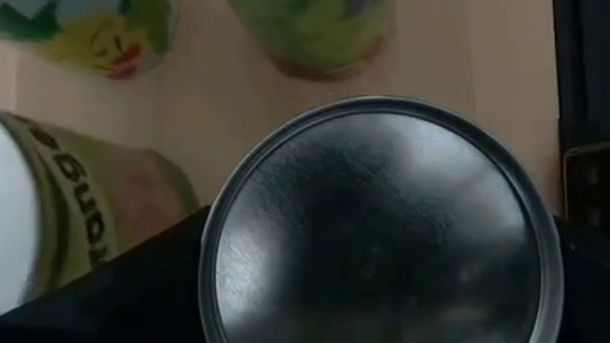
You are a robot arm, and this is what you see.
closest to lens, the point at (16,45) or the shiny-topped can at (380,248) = The shiny-topped can at (380,248)
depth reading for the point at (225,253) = 90mm
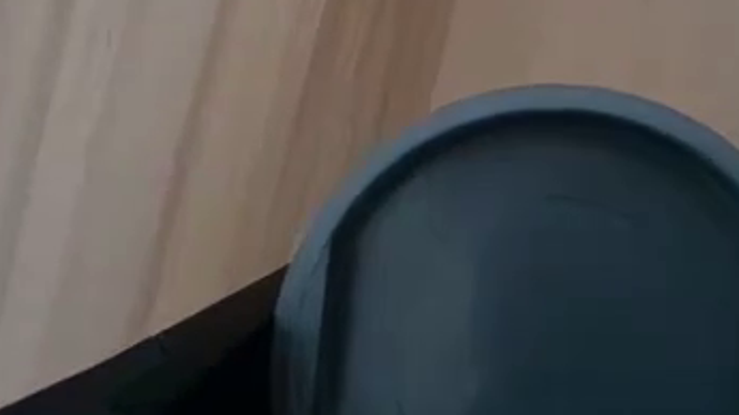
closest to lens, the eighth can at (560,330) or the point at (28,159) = The eighth can at (560,330)
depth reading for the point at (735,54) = 121mm
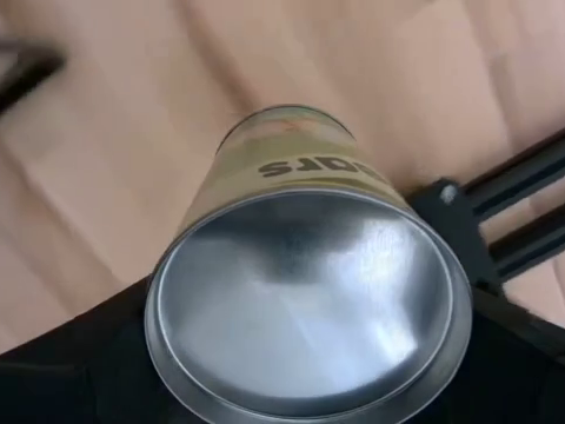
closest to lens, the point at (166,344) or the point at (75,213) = The point at (166,344)
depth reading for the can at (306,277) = 77mm
